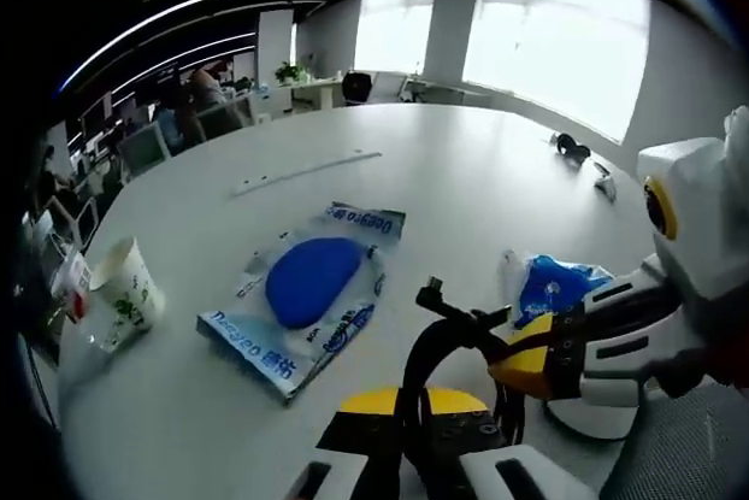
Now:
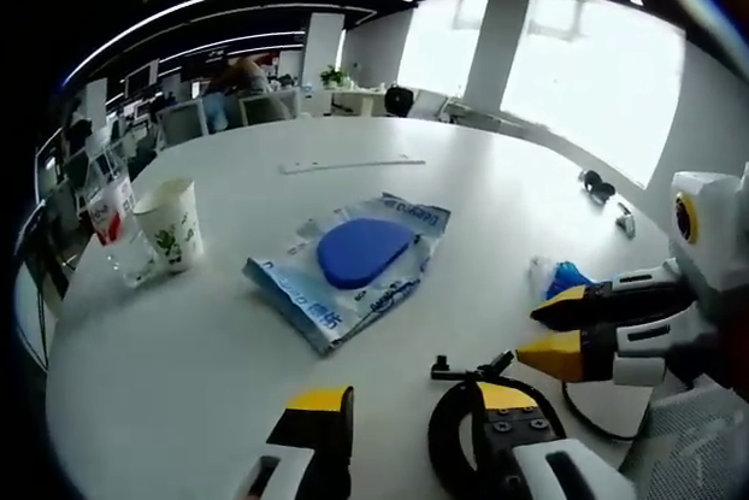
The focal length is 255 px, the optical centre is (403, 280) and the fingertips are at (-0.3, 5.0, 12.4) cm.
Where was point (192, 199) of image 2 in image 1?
[137, 261]
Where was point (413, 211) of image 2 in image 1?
[364, 220]
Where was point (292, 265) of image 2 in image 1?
[242, 311]
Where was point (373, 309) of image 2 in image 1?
[327, 349]
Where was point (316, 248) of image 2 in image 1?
[264, 286]
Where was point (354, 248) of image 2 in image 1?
[303, 279]
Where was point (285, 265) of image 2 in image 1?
[236, 312]
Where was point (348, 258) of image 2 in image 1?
[297, 292]
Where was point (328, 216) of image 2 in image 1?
[274, 244]
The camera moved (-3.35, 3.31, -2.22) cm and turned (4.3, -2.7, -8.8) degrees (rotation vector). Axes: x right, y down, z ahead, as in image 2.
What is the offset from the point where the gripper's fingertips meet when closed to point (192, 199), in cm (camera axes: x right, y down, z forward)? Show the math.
Same point in image 1: (137, 261)
Lens distortion: large, but it mostly cancels out here
Corrected for the turn = (137, 261) rotated by (-4.3, 2.7, 8.8) degrees = (167, 243)
Parallax in y = 243 - 199 = 44 px
Pixels from centre = 243 - 280 = -37 px
Depth = (focal length * move down - pixels from centre * move ahead) / parallax = (255 * 3.31 - (-37) * (-2.22)) / 44 = (844.05 - 82.14) / 44 = 761.91 / 44 = 17.3 cm
Right of the camera: about -20.4 cm
Down from the camera: about -7.8 cm
From the fingertips = (right, down, depth) - fingertips = (-20.4, -7.8, 17.3) - (-0.3, 5.0, 12.4) = (-20.1, -12.8, 4.9) cm
Between the fingers? no
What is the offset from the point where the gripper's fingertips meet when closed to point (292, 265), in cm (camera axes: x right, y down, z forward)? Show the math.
Same point in image 1: (242, 311)
Lens distortion: large, but it mostly cancels out here
Corrected for the turn = (242, 311) rotated by (-4.3, 2.7, 8.8) degrees = (253, 306)
Parallax in y = 306 - 265 = 41 px
Pixels from centre = 306 - 280 = 26 px
Depth = (focal length * move down - pixels from centre * move ahead) / parallax = (255 * 3.31 - 26 * (-2.22)) / 41 = (844.05 - (-57.72)) / 41 = 901.77 / 41 = 22.0 cm
Right of the camera: about -10.3 cm
Down from the camera: about -1.3 cm
From the fingertips = (right, down, depth) - fingertips = (-10.3, -1.3, 22.0) - (-0.3, 5.0, 12.4) = (-10.0, -6.3, 9.6) cm
Between the fingers? no
